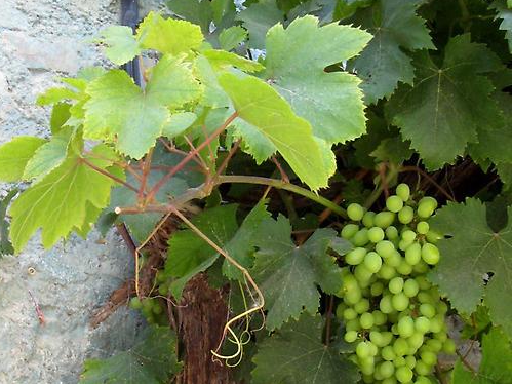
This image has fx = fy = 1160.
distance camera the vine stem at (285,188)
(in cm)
97 cm.

